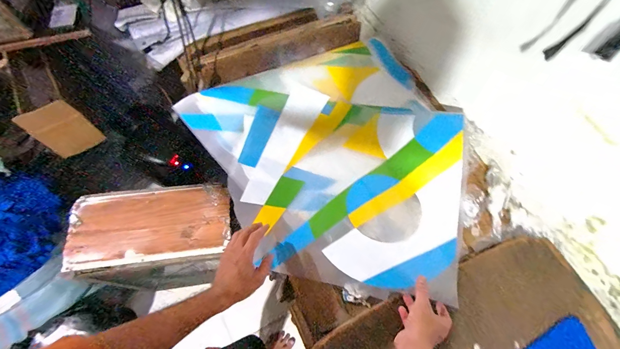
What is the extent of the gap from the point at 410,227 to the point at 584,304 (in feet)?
1.32

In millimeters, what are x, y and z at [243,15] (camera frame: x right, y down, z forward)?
(-227, -543, 983)

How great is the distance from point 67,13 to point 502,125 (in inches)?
52.35

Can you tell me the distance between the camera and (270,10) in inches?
39.83

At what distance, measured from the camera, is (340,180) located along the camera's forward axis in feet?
2.39

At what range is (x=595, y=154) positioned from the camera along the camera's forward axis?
55.8 centimetres

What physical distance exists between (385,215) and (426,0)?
620 mm

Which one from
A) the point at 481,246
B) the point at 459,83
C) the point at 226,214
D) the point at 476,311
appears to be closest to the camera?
the point at 476,311

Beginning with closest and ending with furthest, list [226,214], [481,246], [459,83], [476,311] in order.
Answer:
1. [476,311]
2. [481,246]
3. [459,83]
4. [226,214]

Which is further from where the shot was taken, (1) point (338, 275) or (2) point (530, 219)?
(2) point (530, 219)

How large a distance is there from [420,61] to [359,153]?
39.4cm

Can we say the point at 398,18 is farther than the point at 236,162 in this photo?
Yes

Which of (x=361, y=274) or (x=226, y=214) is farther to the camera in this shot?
(x=226, y=214)

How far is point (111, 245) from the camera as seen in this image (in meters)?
0.85

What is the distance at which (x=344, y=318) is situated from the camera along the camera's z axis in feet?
1.99

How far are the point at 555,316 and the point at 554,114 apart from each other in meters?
0.42

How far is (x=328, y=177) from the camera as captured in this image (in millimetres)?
730

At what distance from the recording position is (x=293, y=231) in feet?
2.17

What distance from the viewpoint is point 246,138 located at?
73.1 centimetres

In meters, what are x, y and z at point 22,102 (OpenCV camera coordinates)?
(-0.909, -0.228, 0.909)

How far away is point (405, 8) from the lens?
884 millimetres

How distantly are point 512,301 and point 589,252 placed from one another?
211mm

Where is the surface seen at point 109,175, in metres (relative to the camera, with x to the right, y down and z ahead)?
(-0.818, 0.005, 1.175)
